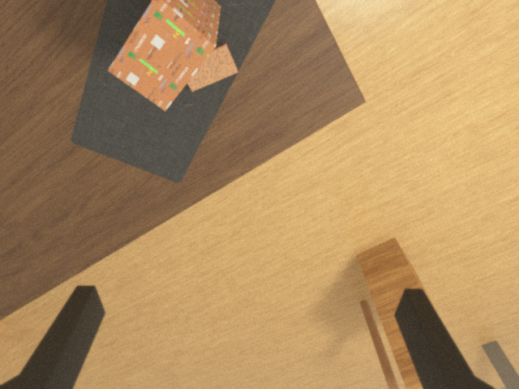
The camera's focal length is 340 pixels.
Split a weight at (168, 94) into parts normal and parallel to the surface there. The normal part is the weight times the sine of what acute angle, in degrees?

90 degrees

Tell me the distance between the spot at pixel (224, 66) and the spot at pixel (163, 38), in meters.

0.253 metres

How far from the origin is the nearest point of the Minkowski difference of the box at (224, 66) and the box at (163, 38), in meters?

0.010 metres

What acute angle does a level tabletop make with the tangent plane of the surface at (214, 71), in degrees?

0 degrees

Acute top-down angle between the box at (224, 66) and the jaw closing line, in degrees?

23 degrees

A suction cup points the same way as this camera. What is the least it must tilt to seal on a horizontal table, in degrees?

39 degrees

